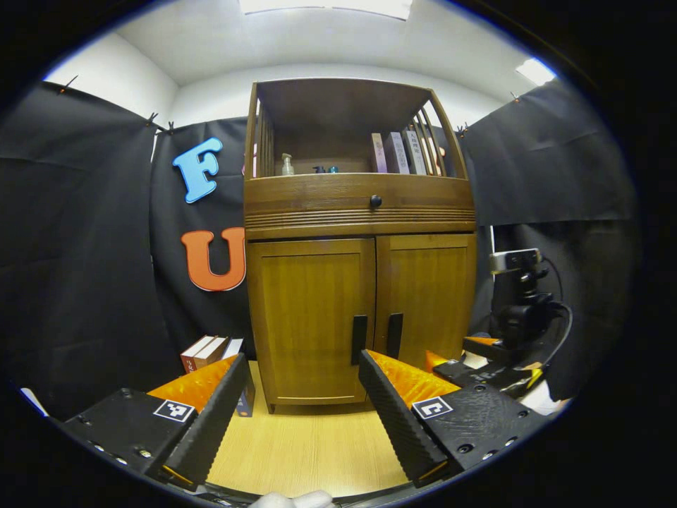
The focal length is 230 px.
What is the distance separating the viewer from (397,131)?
0.837 metres

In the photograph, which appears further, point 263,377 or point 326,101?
point 326,101

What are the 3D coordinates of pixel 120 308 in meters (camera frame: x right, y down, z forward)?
(-0.826, 0.244, 0.538)

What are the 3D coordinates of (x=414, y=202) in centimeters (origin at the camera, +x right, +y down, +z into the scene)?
(18.1, -13.5, 49.9)

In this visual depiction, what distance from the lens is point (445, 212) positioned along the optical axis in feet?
1.666

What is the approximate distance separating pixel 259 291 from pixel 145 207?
78.8 centimetres

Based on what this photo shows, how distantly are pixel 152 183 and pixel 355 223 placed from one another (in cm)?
101.2

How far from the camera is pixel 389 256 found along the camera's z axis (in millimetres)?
501

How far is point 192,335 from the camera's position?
2.871 ft

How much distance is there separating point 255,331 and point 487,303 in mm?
1290

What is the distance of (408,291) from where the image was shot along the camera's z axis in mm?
513

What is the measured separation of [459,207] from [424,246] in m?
0.159

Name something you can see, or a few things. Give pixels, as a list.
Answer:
- worktop (309, 452)

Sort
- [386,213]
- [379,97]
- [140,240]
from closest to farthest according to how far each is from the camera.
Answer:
[386,213] < [379,97] < [140,240]

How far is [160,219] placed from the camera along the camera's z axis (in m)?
0.799

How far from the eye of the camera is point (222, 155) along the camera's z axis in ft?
2.910

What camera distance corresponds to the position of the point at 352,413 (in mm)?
552

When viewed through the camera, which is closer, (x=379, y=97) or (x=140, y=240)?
(x=379, y=97)
